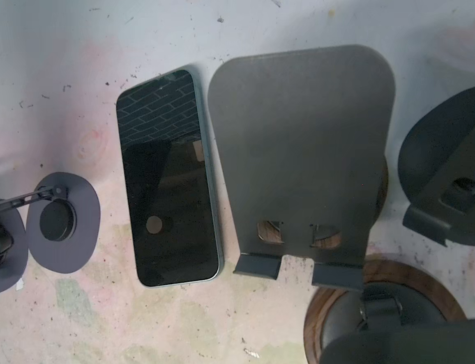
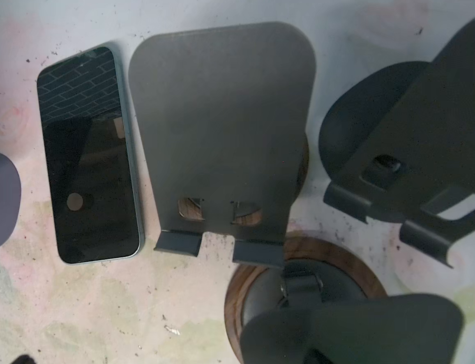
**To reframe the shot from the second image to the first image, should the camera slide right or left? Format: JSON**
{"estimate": "left"}

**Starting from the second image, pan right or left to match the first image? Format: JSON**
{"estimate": "left"}

